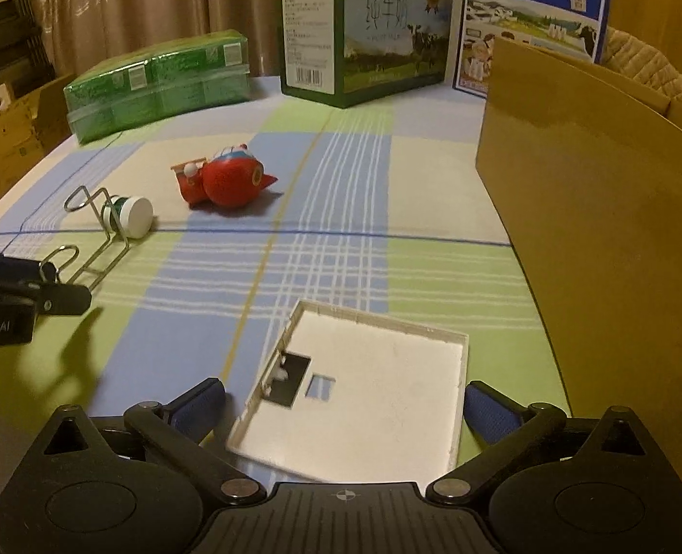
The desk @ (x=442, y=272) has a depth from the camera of 21.2 cm.
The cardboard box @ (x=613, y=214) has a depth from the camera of 11.3 cm.
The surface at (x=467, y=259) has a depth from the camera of 22.1 cm.
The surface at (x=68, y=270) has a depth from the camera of 21.4 cm.
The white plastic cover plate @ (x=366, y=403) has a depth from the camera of 15.0 cm.
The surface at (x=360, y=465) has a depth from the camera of 12.9 cm.
